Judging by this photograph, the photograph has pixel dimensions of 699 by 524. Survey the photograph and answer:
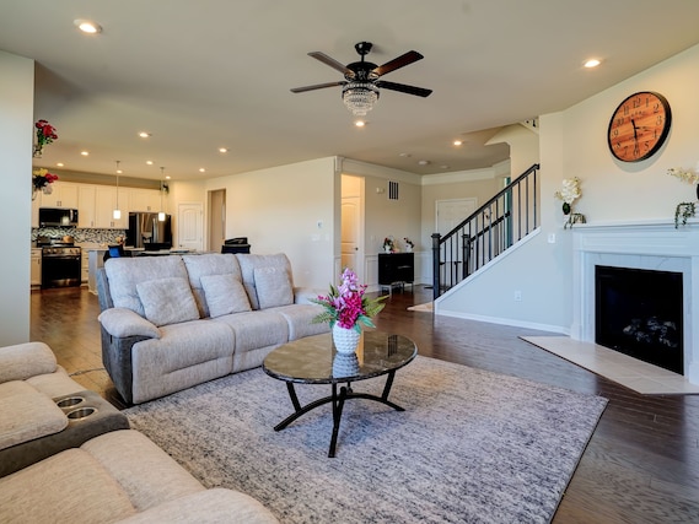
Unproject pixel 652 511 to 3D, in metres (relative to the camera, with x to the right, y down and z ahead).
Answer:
(1.32, 1.09, 1.69)

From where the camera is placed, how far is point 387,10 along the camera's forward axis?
2.65 metres

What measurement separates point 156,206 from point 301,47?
8.72 meters

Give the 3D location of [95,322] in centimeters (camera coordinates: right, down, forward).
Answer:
(-353, 84, 532)

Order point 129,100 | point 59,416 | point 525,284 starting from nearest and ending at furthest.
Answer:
point 59,416
point 129,100
point 525,284

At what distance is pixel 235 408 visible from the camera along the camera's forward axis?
267 cm

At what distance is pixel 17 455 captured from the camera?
1185mm

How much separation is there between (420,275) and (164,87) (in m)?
7.27

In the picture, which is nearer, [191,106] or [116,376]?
[116,376]

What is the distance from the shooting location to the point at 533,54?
10.8 feet

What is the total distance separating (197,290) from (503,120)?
14.2 ft

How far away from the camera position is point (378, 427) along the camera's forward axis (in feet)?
7.85

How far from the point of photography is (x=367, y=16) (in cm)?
273

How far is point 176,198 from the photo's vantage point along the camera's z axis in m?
10.5

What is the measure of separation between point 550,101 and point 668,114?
1235mm

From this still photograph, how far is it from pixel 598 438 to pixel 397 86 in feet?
9.13

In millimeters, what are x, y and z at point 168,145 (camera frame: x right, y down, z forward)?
(-3039, -1963, 6452)

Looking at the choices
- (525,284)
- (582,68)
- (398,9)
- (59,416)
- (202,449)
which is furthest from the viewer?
(525,284)

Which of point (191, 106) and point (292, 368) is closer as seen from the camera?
point (292, 368)

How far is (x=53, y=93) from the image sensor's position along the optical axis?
4.20 metres

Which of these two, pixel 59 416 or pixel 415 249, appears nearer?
pixel 59 416

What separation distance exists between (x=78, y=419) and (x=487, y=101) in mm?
4587

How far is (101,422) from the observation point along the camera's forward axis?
4.61 ft
